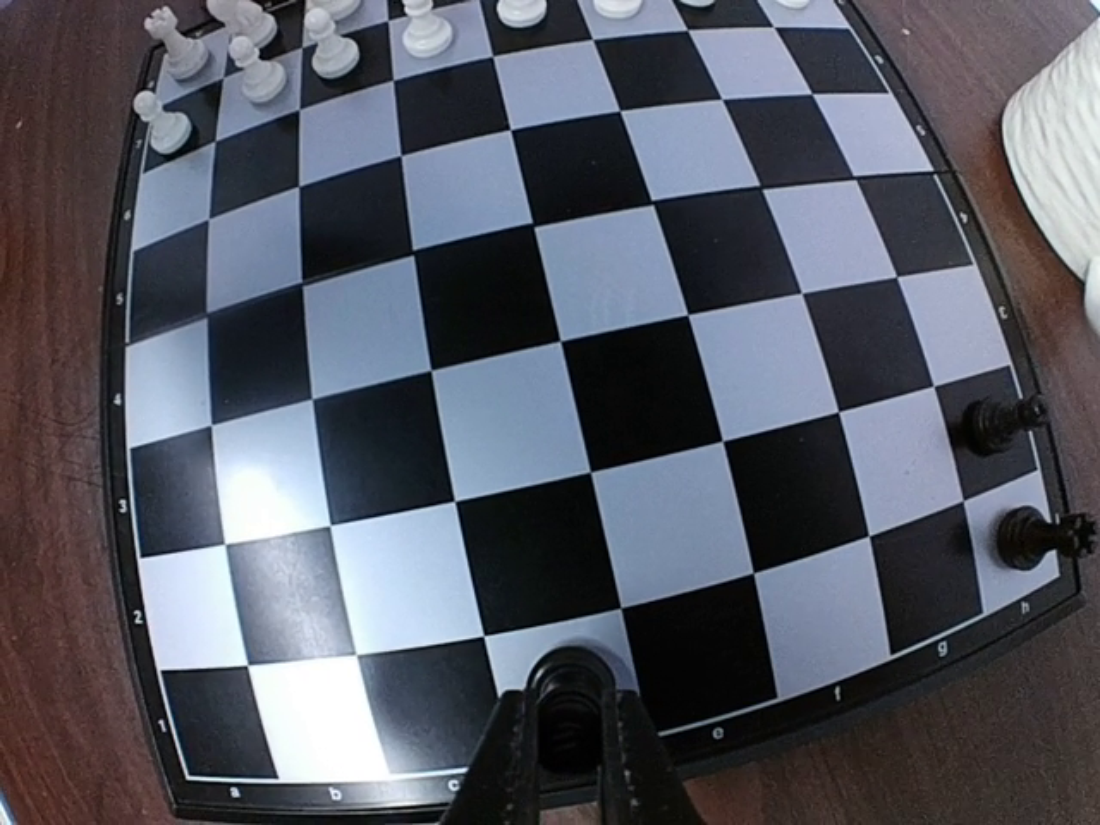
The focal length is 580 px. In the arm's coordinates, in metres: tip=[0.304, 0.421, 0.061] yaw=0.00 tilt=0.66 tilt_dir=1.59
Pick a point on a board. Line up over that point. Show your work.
Board: pixel (581, 327)
Going straight down, the gripper lands at: (569, 702)
Gap right in the image ~ 0.004 m
Gap up in the image ~ 0.082 m
Image right, in the arm's axes = (cos(yaw), sin(yaw)) = (cos(0.00), sin(0.00)) = (1.000, 0.000)
Image up, in the arm's axes = (-sin(yaw), cos(yaw)) = (0.000, 1.000)
Move = gap right * image right + gap up * image up = 0.004 * (1.000, 0.000) + 0.082 * (0.000, 1.000) = (0.004, 0.082) m
Target = tip + move = (0.304, 0.421) + (0.004, 0.082) = (0.308, 0.503) m
Length of the move = sqrt(0.004**2 + 0.082**2) = 0.082 m
Lined up before moving (within 0.02 m)? 0.082 >= 0.02, so no
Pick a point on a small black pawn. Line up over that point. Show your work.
Small black pawn: pixel (994, 421)
Going straight down, the gripper lands at: (569, 702)
Gap right in the image ~ 0.113 m
Gap up in the image ~ 0.055 m
Image right, in the arm's axes = (cos(yaw), sin(yaw)) = (cos(0.00), sin(0.00)) = (1.000, 0.000)
Image up, in the arm's axes = (-sin(yaw), cos(yaw)) = (0.000, 1.000)
Move = gap right * image right + gap up * image up = 0.113 * (1.000, 0.000) + 0.055 * (0.000, 1.000) = (0.113, 0.055) m
Target = tip + move = (0.304, 0.421) + (0.113, 0.055) = (0.417, 0.476) m
Length of the move = sqrt(0.113**2 + 0.055**2) = 0.126 m
Lined up before moving (within 0.02 m)? 0.126 >= 0.02, so no
